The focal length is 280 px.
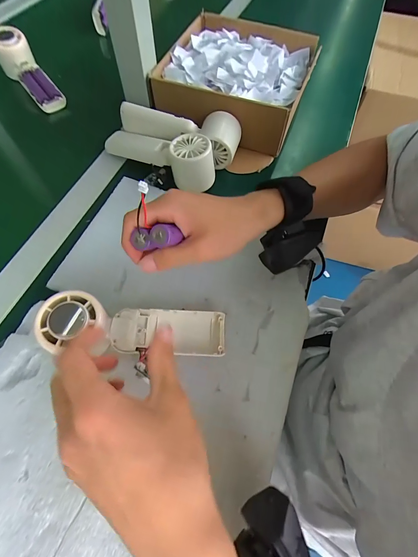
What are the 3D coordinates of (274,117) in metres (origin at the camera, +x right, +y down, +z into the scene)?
(0.086, -0.211, 0.365)

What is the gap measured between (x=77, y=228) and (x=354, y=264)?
1.164m

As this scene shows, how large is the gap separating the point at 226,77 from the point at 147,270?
1.053 ft

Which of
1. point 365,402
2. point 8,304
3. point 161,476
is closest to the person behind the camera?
point 161,476

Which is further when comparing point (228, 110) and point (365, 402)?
point (228, 110)

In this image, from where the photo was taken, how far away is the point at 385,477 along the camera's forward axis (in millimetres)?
222

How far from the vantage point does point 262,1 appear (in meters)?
0.465

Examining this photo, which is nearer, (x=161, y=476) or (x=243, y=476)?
(x=161, y=476)

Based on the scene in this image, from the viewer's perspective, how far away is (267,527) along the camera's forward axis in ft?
0.568

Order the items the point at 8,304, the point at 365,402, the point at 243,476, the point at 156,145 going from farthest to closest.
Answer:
the point at 156,145
the point at 8,304
the point at 365,402
the point at 243,476

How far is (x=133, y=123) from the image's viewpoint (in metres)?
0.389

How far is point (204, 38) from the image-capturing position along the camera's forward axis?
0.438 metres

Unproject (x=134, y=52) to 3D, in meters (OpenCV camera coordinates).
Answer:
(-0.095, -0.289, 0.356)

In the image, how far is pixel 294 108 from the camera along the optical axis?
37.7 cm

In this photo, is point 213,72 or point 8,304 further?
point 213,72

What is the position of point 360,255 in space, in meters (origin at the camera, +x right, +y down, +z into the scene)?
(0.633, -0.095, 1.164)

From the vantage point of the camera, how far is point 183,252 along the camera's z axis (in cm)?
23.2

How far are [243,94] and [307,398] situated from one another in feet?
1.404

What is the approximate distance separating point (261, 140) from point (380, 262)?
3.317 feet

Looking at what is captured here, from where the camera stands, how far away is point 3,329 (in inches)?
11.61

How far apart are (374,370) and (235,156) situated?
12.49 inches

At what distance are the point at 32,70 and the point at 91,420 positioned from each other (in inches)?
22.50

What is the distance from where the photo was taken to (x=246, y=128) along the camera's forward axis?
0.389 metres
